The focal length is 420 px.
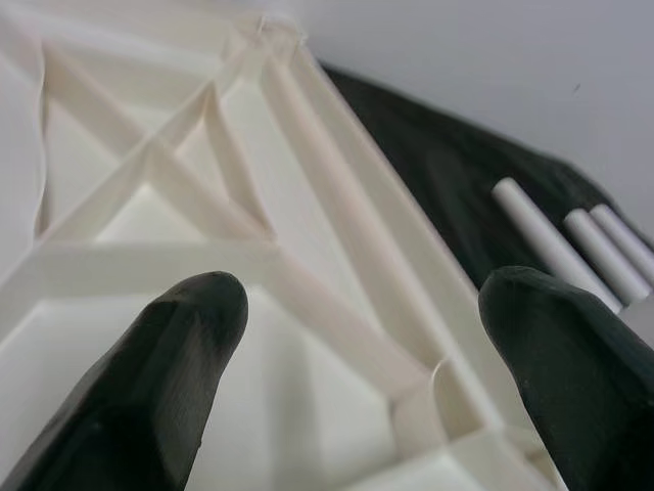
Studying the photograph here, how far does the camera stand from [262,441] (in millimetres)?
165

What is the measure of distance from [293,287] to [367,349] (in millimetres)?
52

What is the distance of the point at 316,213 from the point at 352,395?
128 mm

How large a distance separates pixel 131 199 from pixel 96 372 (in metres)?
0.178

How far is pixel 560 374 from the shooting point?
0.237ft

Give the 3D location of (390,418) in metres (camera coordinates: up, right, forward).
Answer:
(-0.081, 0.029, 0.192)

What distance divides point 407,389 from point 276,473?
77mm

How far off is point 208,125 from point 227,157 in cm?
3.3

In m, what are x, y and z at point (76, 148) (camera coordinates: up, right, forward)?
(0.053, -0.138, 0.224)

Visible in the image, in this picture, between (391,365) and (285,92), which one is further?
(285,92)

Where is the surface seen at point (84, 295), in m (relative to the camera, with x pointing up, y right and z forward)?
(-0.021, -0.102, 0.172)

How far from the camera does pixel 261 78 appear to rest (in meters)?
0.353

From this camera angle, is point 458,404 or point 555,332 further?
point 458,404

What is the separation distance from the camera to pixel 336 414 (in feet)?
0.608

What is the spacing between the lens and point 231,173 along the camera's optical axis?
10.60 inches

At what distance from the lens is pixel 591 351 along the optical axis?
6.6 cm

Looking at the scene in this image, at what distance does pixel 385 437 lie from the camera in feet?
0.607

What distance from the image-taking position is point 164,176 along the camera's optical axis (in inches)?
9.34

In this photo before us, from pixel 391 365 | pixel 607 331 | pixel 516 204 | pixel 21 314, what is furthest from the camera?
pixel 516 204

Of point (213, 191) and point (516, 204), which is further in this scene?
point (516, 204)

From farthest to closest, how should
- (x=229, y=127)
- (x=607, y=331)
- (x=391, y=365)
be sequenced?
(x=229, y=127) > (x=391, y=365) > (x=607, y=331)

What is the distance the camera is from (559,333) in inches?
2.88

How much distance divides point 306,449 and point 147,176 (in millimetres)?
167
